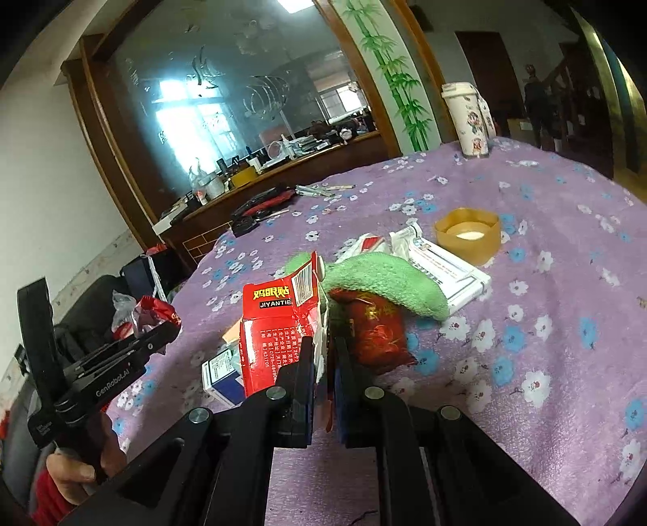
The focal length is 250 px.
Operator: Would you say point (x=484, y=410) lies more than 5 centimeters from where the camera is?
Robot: yes
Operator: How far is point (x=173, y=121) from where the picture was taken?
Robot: 92.8 centimeters
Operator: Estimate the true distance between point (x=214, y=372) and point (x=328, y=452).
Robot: 11.4 centimeters
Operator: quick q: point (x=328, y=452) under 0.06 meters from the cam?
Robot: no
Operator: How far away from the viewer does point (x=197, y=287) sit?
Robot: 44.9 centimeters
